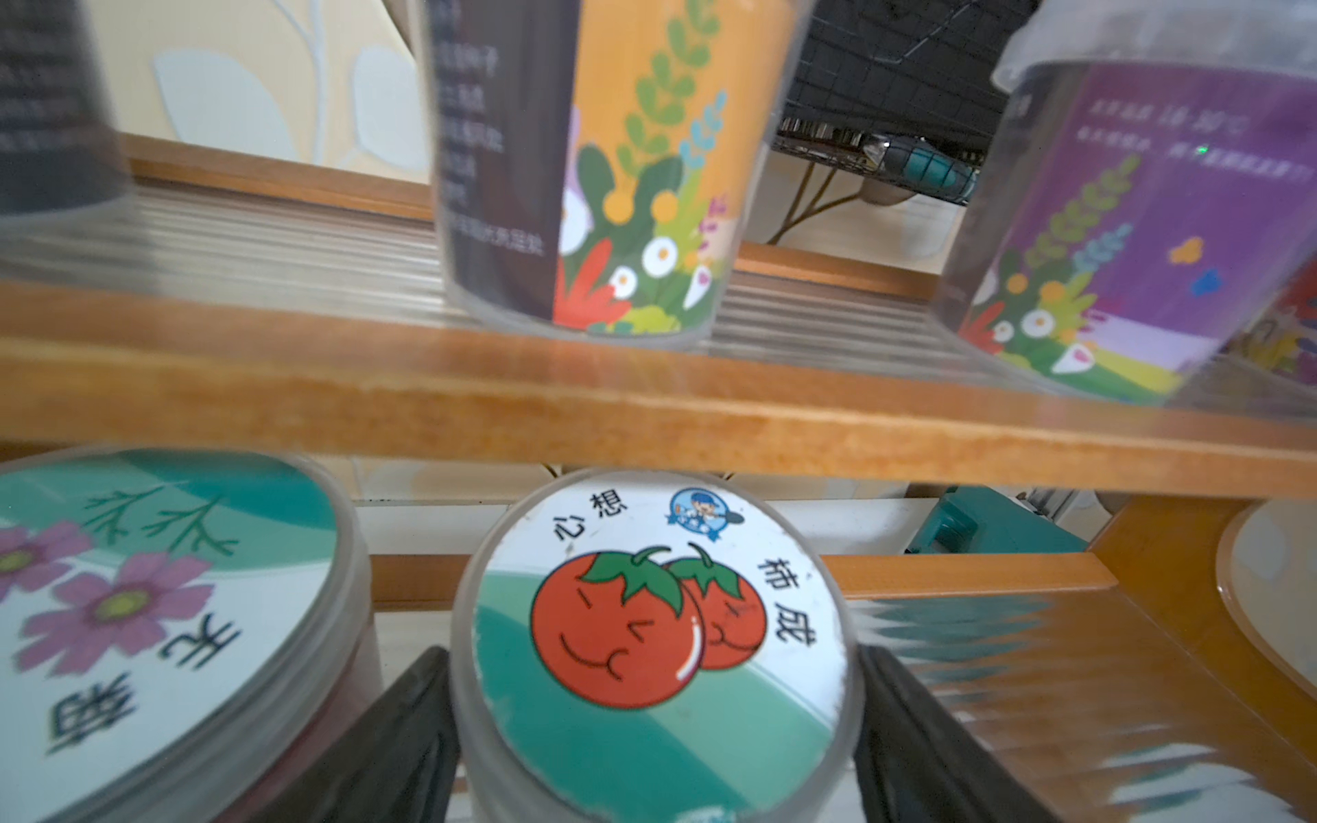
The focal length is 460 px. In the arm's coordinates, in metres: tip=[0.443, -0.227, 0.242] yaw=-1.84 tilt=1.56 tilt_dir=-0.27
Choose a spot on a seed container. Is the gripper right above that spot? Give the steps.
Seed container: pixel (656, 626)
Where the gripper would land: (657, 670)
Gap right in the image ~ -0.004 m
Gap up in the image ~ -0.002 m
Image right, in the arm's axes = (cos(yaw), sin(yaw)) = (cos(-1.84), sin(-1.84)) = (-0.266, -0.964)
Image up, in the arm's axes = (-sin(yaw), cos(yaw)) = (0.964, -0.266)
Move = gap right * image right + gap up * image up = -0.004 * (-0.266, -0.964) + (-0.002) * (0.964, -0.266) = (-0.001, 0.004) m
Goal = tip + move = (0.443, -0.227) + (-0.001, 0.004) = (0.442, -0.223) m
Distance to move = sqrt((-0.001)**2 + 0.004**2) = 0.004 m
Lined up (within 0.02 m)? 0.004 < 0.02, so yes
